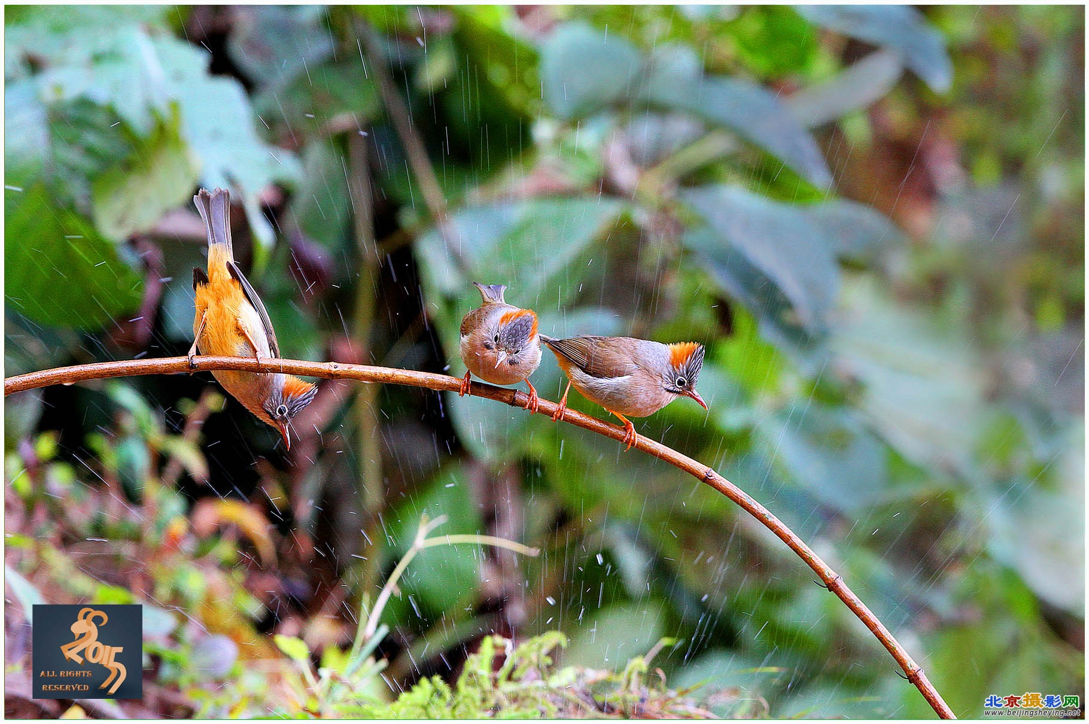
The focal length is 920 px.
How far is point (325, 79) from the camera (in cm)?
59.5
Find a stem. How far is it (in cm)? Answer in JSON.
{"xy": [364, 346], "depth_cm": 61.1}
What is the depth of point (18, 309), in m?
0.526
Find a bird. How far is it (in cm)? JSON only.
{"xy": [239, 325], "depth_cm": 38.2}
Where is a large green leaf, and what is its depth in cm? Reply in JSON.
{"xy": [149, 94], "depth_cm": 51.0}
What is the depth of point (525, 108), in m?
0.620
